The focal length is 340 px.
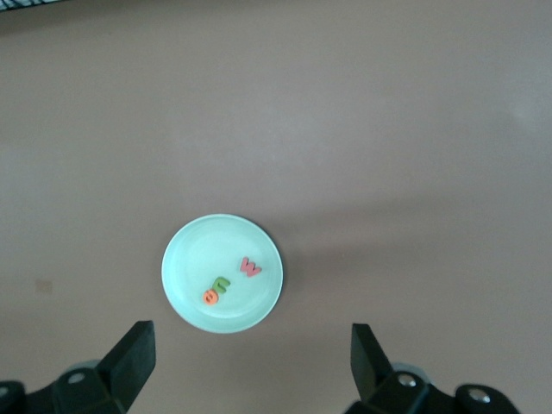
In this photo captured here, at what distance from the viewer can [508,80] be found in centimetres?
51.3

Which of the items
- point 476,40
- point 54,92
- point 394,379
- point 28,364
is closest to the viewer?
point 394,379

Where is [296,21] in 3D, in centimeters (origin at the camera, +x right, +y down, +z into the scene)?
(2.8, -29.2, 51.7)

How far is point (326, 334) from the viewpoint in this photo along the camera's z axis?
0.570m

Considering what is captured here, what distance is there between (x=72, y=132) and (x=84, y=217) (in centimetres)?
14.4

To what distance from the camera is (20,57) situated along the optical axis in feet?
1.783

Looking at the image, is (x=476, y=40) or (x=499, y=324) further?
(x=499, y=324)

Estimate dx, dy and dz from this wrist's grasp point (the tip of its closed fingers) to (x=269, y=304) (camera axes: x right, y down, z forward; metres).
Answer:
(-0.003, 0.097, 0.383)

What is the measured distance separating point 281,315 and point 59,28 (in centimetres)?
59.5

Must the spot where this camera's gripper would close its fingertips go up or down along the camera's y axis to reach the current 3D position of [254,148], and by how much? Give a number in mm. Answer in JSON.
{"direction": "up", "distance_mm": 156}

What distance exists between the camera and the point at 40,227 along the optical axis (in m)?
0.574

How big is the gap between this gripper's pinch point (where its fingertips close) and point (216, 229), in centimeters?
40.2

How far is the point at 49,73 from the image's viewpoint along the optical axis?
1.785ft

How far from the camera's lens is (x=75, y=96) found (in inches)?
21.50

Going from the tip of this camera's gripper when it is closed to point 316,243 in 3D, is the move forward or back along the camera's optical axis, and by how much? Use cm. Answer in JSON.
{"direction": "forward", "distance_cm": 39.1}

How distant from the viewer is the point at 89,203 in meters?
0.565

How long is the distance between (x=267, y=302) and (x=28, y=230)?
1.428 feet

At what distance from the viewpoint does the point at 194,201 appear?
0.557 meters

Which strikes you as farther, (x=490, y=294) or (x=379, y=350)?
(x=490, y=294)

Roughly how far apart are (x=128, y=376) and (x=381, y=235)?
1.580 feet

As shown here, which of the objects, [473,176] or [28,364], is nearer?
[473,176]

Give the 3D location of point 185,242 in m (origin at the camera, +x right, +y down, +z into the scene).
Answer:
(-0.154, 0.058, 0.557)

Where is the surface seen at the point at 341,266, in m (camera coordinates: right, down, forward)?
(0.106, 0.098, 0.557)

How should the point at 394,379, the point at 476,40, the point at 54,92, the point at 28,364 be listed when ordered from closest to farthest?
the point at 394,379
the point at 476,40
the point at 54,92
the point at 28,364

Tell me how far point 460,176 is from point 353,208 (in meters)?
0.177

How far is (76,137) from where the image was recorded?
21.80 inches

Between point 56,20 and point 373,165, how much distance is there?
0.562 meters
